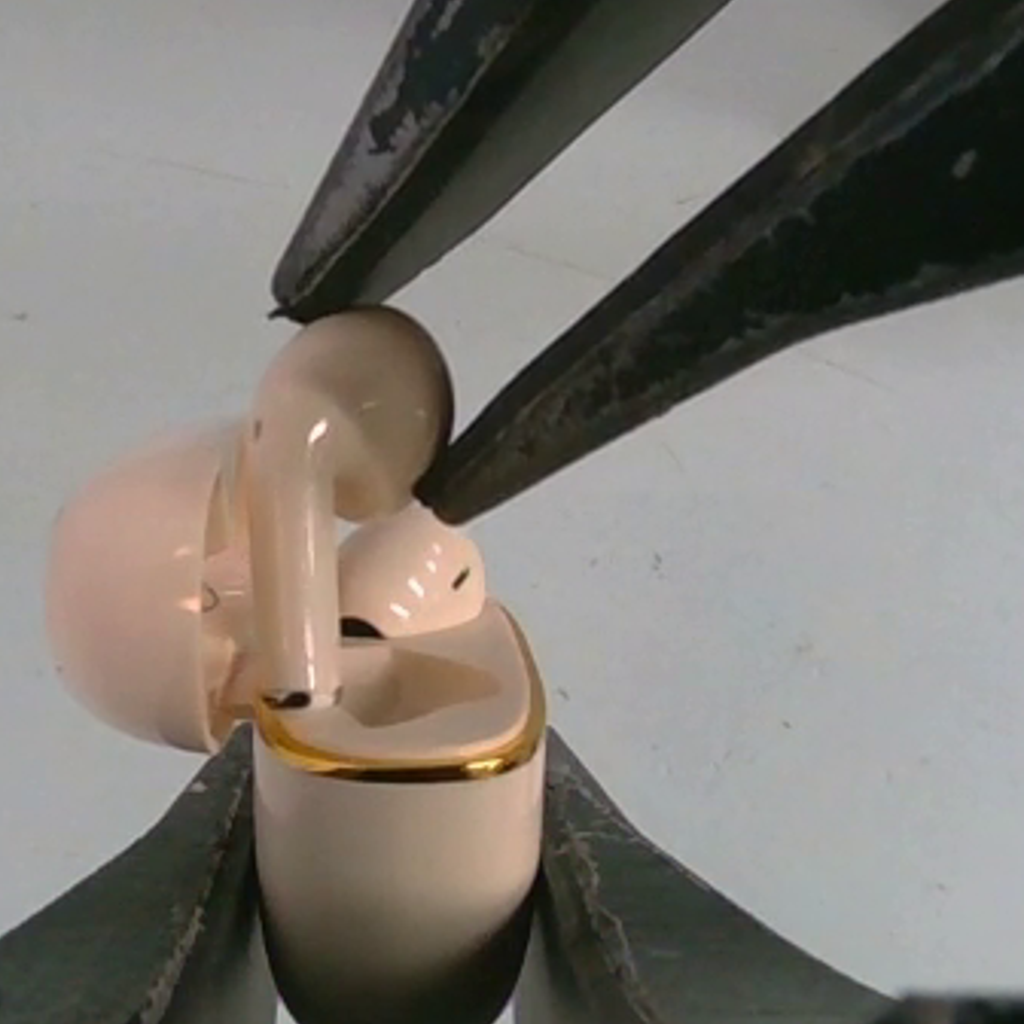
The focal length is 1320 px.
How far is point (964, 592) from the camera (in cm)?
37.5
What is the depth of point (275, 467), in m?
0.098
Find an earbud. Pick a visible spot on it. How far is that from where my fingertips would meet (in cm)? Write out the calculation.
Where the fingertips would meet: at (406, 758), depth: about 14.9 cm
Earbud: at (352, 412), depth: about 9.7 cm
Forward = object depth - fingertip depth = 9.7 - 14.9 = -5.2 cm
Right of the fingertips: about -0.3 cm
Down from the fingertips: about -3.2 cm
Straight-line distance = sqrt(forward^2 + right^2 + down^2) = sqrt((-5.2)^2 + (-0.3)^2 + (-3.2)^2) = 6.1 cm
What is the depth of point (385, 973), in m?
0.096
